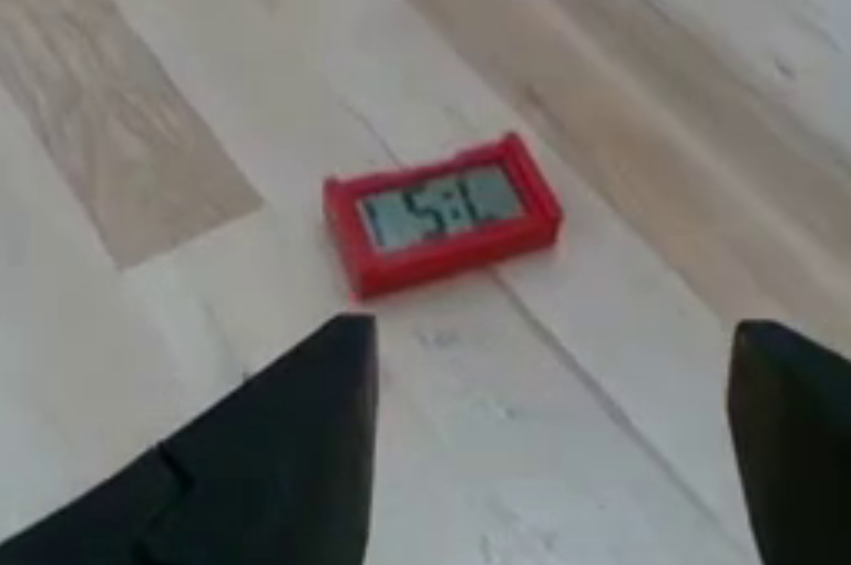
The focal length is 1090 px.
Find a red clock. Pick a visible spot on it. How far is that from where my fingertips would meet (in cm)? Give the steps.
Where the fingertips would meet: pixel (563, 363), depth ~ 10.9 cm
Red clock: pixel (437, 221), depth ~ 30.4 cm
Ahead = object depth - fingertip depth = 30.4 - 10.9 = 19.5 cm
Right of the fingertips ~ -1.6 cm
Down from the fingertips ~ -0.7 cm
Total distance = sqrt(ahead**2 + right**2 + down**2) = sqrt(19.5**2 + (-1.6)**2 + (-0.7)**2) = 19.6 cm
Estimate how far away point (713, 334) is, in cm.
30.0
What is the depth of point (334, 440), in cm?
8.2
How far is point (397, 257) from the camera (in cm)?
29.4
